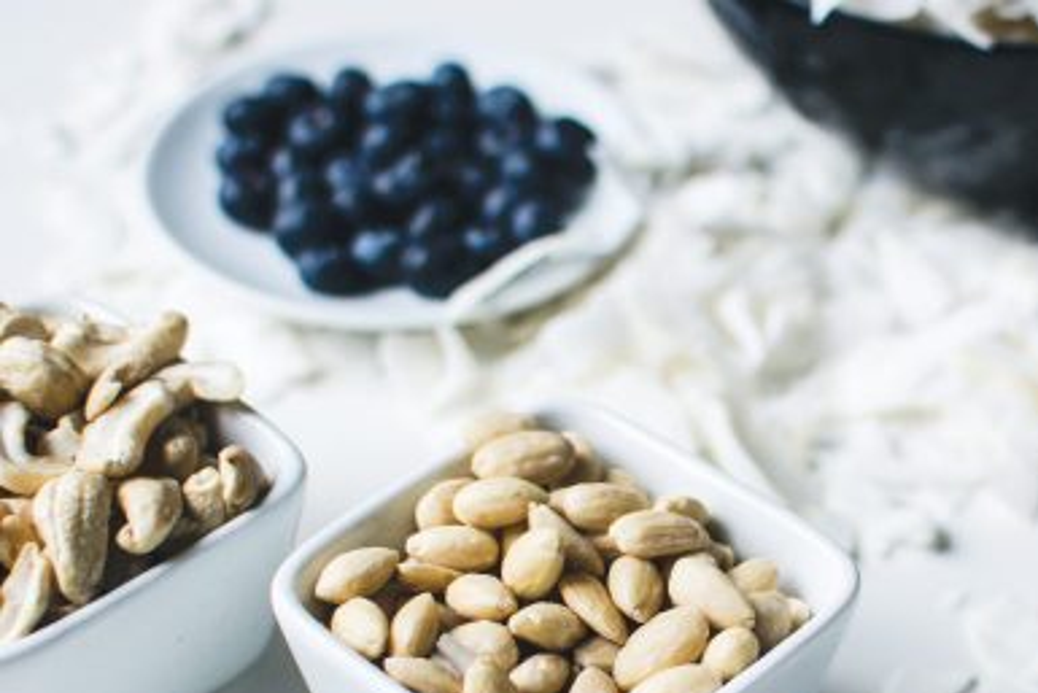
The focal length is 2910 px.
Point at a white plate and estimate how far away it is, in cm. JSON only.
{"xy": [389, 306], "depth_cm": 68.2}
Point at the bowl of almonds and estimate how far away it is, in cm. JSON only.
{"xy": [570, 643], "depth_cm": 55.4}
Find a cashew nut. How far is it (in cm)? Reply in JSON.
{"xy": [76, 529], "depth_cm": 53.2}
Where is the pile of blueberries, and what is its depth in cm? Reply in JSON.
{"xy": [400, 176], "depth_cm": 70.2}
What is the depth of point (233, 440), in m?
0.572
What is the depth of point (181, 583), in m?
0.543
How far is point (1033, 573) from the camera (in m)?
0.633
